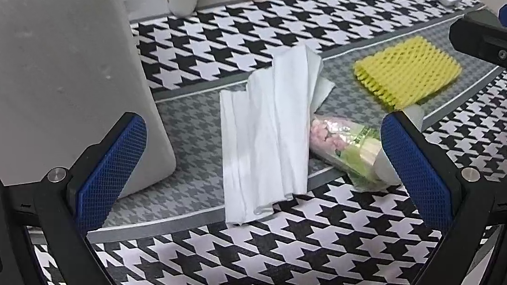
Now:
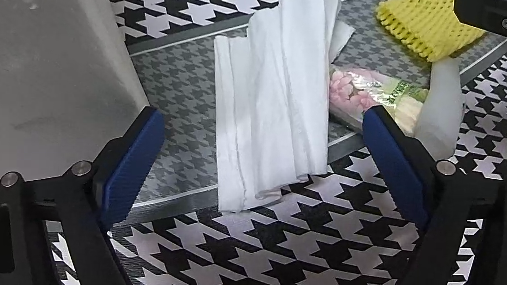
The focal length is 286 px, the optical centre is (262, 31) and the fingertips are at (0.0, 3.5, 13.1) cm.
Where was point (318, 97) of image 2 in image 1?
[300, 139]
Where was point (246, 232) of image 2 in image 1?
[246, 241]
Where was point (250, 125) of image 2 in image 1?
[249, 159]
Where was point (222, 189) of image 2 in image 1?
[228, 208]
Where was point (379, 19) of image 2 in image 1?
[356, 75]
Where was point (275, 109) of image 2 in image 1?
[268, 147]
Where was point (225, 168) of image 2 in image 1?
[230, 192]
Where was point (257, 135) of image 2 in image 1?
[254, 166]
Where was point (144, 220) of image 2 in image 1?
[164, 232]
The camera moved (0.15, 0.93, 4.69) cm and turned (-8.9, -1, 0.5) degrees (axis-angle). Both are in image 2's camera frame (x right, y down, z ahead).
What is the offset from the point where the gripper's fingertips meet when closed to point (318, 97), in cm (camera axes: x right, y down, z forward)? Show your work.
Match in image 1: (300, 139)
Lens distortion: too large to triangulate
Depth: about 12.7 cm
Right of the camera: about 2.5 cm
Down from the camera: about 3.1 cm
Offset = (right, down, depth) - fingertips = (2.5, 3.1, 12.7) - (0.0, 3.5, 13.1) = (2.5, -0.4, -0.4) cm
Would closing now pinch that exact spot? maybe
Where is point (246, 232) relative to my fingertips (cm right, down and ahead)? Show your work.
Match in image 1: (246, 241)
Lens distortion: too large to triangulate
Depth: about 11.2 cm
Right of the camera: about -0.8 cm
Down from the camera: about 9.7 cm
Offset = (right, down, depth) - fingertips = (-0.8, 9.7, 11.2) - (0.0, 3.5, 13.1) = (-0.8, 6.2, -1.9) cm
Would closing now pinch that exact spot? no
